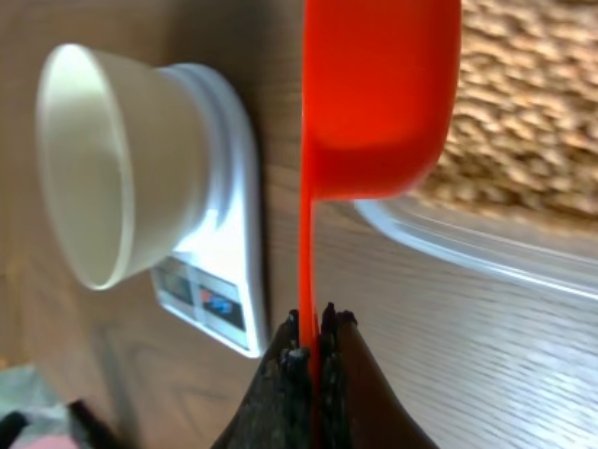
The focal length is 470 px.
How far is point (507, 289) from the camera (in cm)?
21.9
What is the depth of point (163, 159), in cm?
28.4
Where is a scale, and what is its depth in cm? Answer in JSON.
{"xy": [209, 276], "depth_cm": 37.1}
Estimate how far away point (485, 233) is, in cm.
15.6
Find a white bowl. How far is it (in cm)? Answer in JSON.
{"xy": [122, 134], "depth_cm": 26.2}
